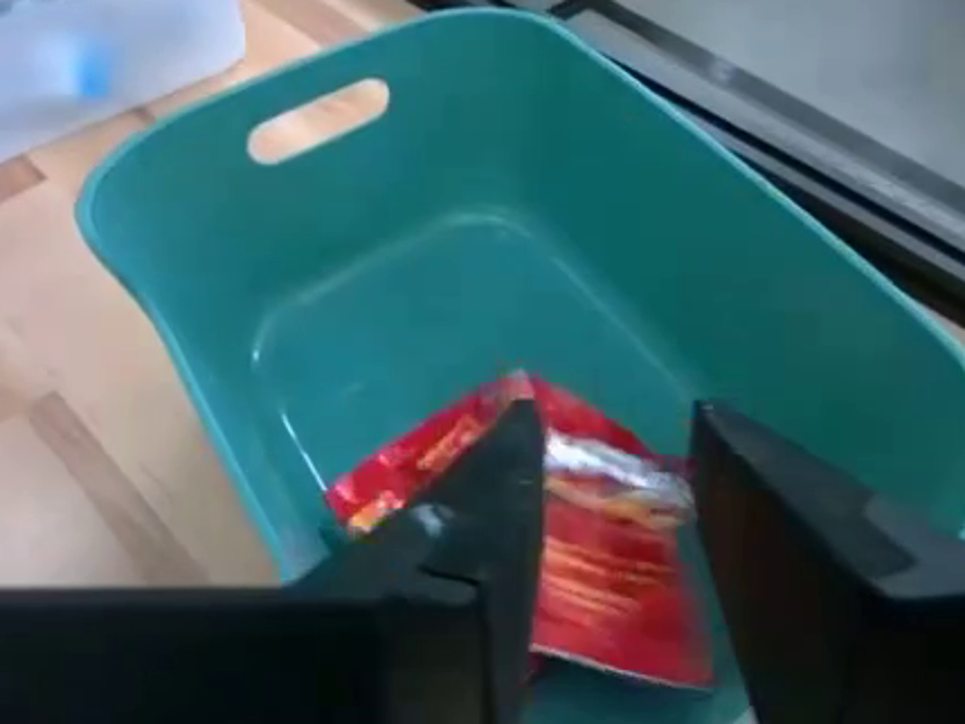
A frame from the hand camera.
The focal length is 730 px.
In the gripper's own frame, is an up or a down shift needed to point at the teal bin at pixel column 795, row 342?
It's down in the gripper's frame.
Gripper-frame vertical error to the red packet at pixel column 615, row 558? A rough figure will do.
It's 0.07 metres down.
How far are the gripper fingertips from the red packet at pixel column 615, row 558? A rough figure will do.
Approximately 0.09 metres.
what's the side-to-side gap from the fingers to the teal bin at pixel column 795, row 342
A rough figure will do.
Looks like 0.05 metres right.
